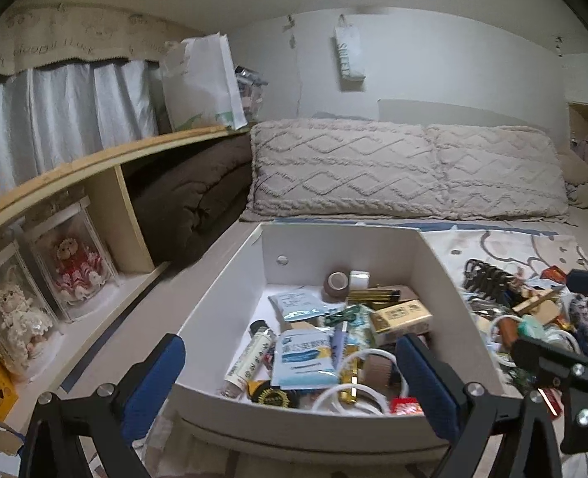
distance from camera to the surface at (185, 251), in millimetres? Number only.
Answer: 517
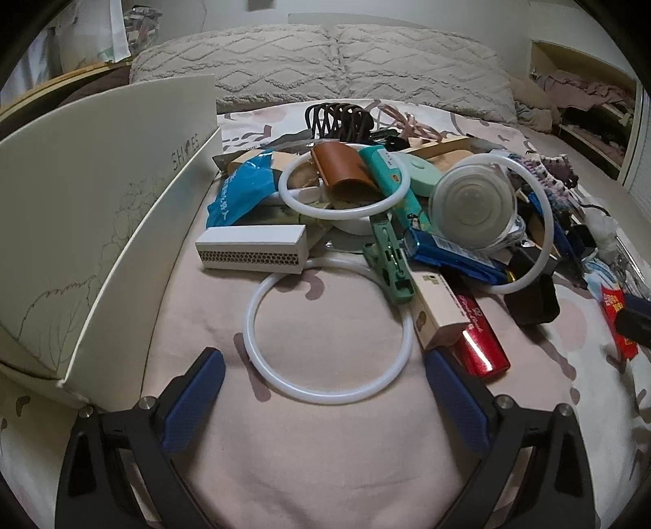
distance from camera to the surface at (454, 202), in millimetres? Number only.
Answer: 121
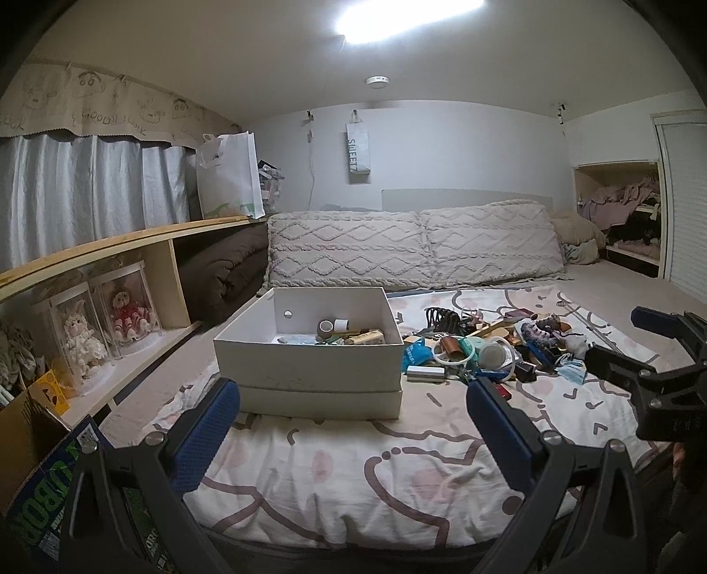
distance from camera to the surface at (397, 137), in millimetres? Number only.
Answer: 1327
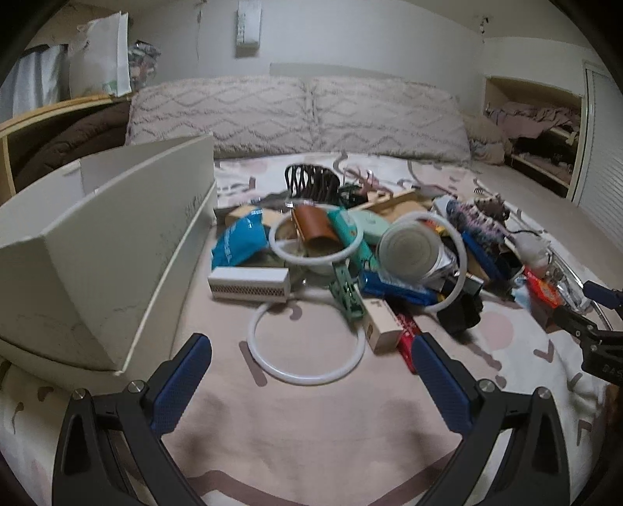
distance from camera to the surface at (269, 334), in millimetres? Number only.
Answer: 159
